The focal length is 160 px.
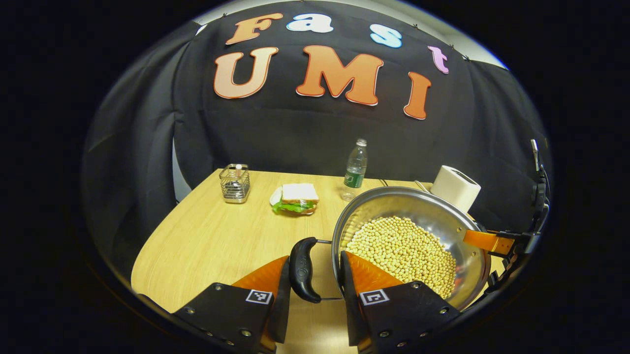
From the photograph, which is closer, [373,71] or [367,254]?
[367,254]

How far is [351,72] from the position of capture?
1.633 feet

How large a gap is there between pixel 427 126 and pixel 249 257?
0.92 m

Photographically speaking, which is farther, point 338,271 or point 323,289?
point 323,289

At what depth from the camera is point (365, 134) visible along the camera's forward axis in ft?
2.14

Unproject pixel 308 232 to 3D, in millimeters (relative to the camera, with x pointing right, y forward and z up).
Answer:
(-18, 371, -147)

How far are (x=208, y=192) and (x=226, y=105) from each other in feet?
1.50

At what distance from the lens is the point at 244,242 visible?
11.96 inches

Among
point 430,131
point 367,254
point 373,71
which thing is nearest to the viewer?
point 367,254

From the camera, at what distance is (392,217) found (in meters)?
0.27

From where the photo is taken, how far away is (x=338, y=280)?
0.338 ft

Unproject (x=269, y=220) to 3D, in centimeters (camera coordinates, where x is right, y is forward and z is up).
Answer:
(-12.4, 39.1, -12.1)

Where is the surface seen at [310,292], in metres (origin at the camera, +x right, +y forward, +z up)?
(-0.004, 0.090, -0.097)

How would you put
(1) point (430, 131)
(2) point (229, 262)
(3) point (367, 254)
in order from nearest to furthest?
(3) point (367, 254)
(2) point (229, 262)
(1) point (430, 131)

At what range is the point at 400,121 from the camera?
0.61 meters

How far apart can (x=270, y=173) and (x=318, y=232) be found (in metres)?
0.40

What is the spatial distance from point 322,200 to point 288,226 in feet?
0.56

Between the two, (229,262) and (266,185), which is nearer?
(229,262)

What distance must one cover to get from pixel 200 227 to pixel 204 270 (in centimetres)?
14.4

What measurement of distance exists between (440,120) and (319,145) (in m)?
0.67

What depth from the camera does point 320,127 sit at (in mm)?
646

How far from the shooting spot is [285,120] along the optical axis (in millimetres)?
628

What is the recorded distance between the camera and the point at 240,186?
427 millimetres
